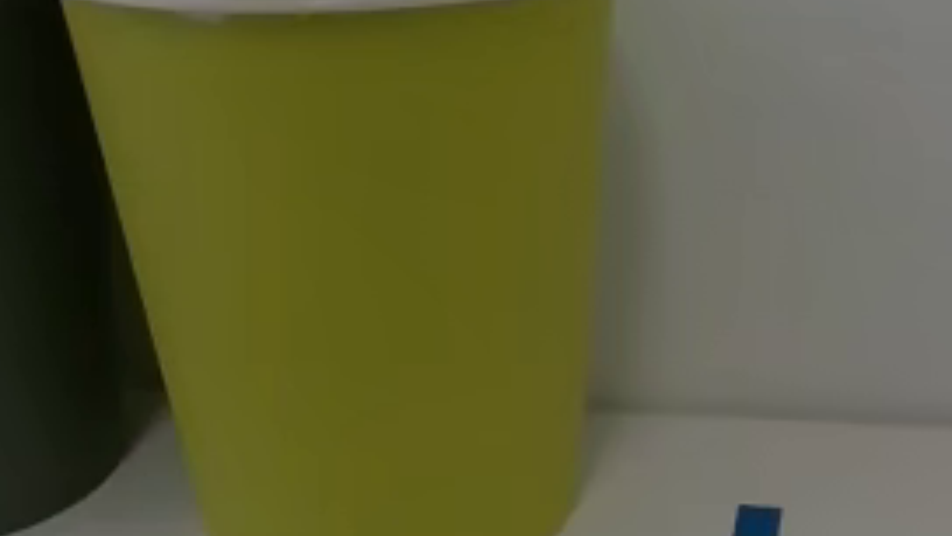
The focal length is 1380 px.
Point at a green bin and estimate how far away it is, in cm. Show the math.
Location: (365, 299)
Edge pixels: (135, 265), (597, 253)
Size in the image = sqrt((597 - 135)^2 + (265 - 253)^2) = 462 px
Actual size ≈ 16.8 cm
Depth = focal length * actual size / size in the image = 1380 * 16.8 / 462 = 50.2 cm
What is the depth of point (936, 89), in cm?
59.6
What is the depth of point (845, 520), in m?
0.58
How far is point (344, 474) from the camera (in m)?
0.50
